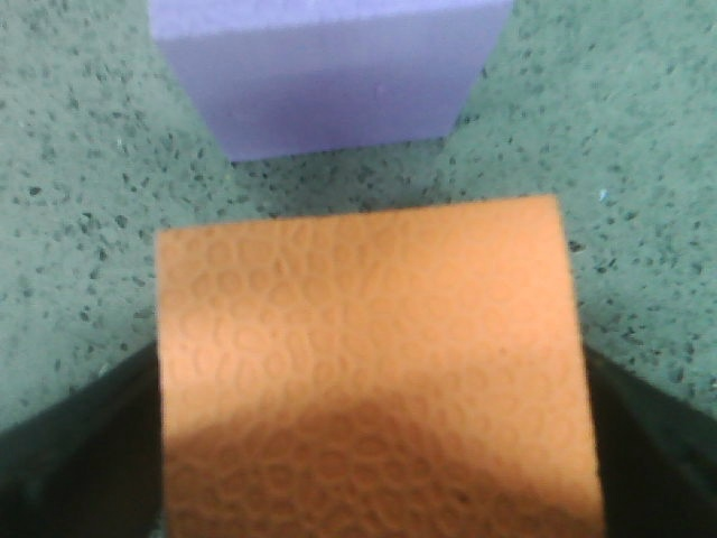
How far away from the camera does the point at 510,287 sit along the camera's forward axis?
7.9 cm

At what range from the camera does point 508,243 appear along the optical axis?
8.0 centimetres

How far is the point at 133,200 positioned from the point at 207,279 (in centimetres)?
7.7

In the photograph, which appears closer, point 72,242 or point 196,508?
point 196,508

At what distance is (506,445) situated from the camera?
2.92 inches

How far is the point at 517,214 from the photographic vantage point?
0.081 meters

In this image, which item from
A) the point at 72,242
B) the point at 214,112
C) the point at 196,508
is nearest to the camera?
the point at 196,508

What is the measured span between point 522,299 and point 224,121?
0.077 metres

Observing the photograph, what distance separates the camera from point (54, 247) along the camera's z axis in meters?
0.142

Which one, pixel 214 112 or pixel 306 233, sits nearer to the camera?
pixel 306 233

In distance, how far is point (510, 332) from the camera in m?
0.077

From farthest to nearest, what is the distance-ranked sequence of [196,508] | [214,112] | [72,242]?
[72,242] > [214,112] > [196,508]

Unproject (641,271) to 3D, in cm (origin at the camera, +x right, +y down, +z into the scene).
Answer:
(7.3, 0.7, 14.3)

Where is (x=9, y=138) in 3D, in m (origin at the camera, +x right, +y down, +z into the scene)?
(-0.093, -0.028, 0.148)

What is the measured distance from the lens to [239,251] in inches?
3.13

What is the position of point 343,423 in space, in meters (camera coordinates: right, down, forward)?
(-0.002, 0.024, 0.074)

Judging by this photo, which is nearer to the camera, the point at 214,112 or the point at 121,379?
the point at 121,379

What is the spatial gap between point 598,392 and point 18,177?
14.6 cm

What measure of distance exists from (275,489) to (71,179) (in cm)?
10.9

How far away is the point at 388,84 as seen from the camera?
11.5cm

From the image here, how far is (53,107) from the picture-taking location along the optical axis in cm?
15.0

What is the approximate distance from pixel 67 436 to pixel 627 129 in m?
0.147
